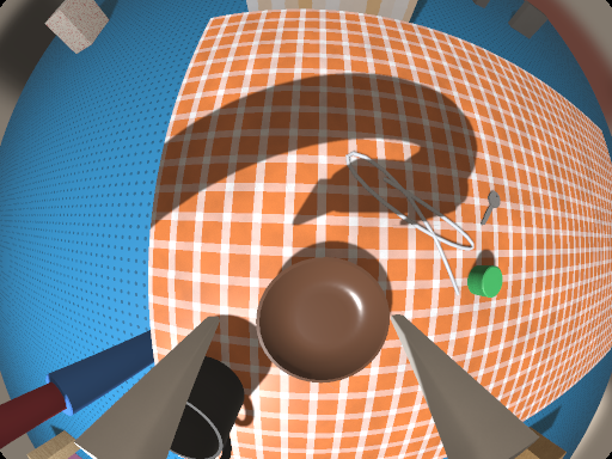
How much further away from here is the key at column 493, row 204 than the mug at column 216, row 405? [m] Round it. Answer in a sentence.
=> The depth of the key at column 493, row 204 exceeds that of the mug at column 216, row 405 by 0.07 m.
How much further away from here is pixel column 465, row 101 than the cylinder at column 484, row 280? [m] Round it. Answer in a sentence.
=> The depth of pixel column 465, row 101 exceeds that of the cylinder at column 484, row 280 by 0.05 m.
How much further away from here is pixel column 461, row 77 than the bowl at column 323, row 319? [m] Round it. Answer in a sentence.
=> The depth of pixel column 461, row 77 exceeds that of the bowl at column 323, row 319 by 0.04 m.
